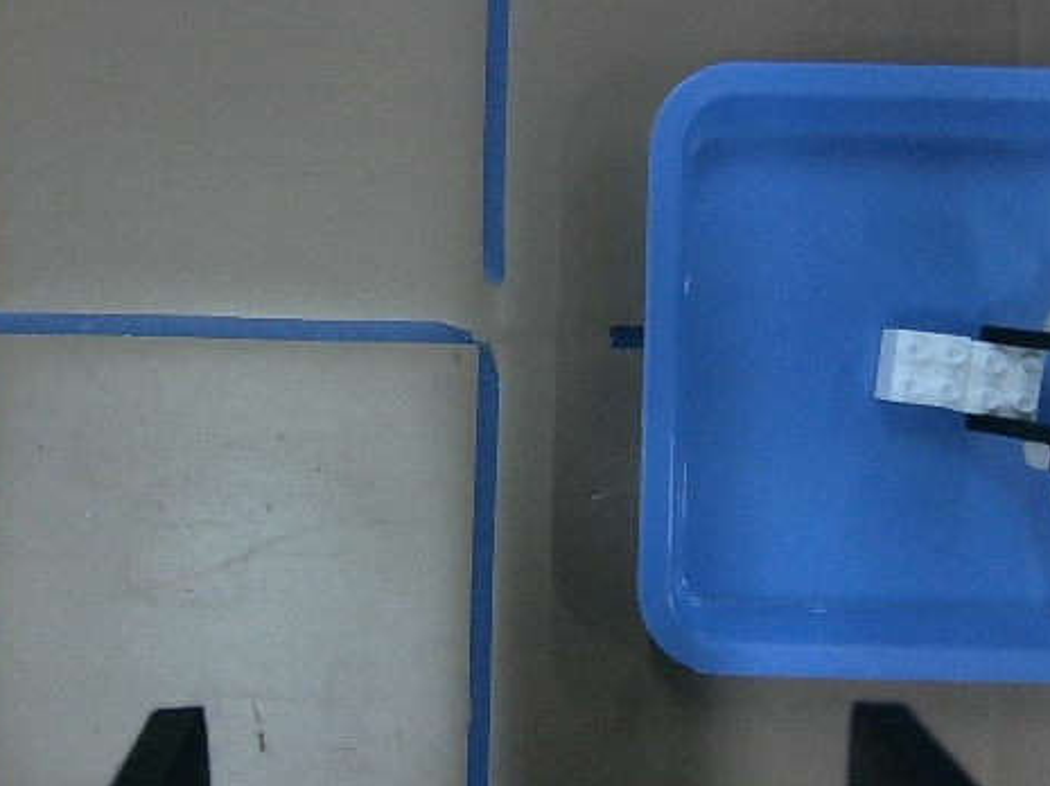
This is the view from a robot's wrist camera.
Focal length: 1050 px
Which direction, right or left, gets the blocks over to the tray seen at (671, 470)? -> left
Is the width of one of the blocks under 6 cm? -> yep
